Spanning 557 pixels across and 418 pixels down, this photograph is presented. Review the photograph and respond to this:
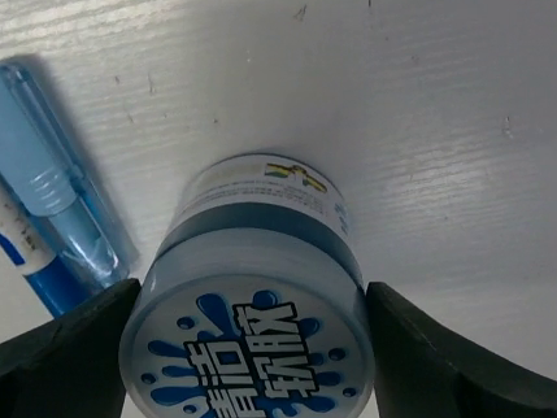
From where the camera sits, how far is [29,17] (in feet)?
0.501

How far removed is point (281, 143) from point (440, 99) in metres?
0.052

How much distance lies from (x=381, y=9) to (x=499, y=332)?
133 mm

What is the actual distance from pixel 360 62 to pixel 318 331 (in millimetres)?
84

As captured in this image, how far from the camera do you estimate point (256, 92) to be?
0.529 ft

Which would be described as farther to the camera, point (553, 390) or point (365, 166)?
point (365, 166)

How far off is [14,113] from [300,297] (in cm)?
10.6

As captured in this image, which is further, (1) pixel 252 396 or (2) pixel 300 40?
(2) pixel 300 40

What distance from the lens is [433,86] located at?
0.520 ft

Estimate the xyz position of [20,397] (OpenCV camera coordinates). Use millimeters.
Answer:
(-42, 31, 80)

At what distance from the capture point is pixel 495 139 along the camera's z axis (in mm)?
166

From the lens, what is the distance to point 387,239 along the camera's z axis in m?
0.184

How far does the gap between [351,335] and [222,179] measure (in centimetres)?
6.1

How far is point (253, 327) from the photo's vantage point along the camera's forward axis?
117 millimetres

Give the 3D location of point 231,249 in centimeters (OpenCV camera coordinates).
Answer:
(-1.1, 0.9, 11.7)

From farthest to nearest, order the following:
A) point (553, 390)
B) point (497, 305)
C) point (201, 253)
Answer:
point (497, 305), point (201, 253), point (553, 390)

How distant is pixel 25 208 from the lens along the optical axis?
0.173 m

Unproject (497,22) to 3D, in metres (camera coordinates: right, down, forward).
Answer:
(0.064, -0.054, 0.150)

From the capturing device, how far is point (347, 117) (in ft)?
0.537

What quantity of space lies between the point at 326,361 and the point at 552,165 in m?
0.106

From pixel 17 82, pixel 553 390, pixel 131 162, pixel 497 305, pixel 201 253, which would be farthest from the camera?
pixel 497 305

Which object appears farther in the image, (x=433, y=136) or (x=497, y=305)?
(x=497, y=305)

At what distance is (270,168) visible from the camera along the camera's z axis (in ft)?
0.513
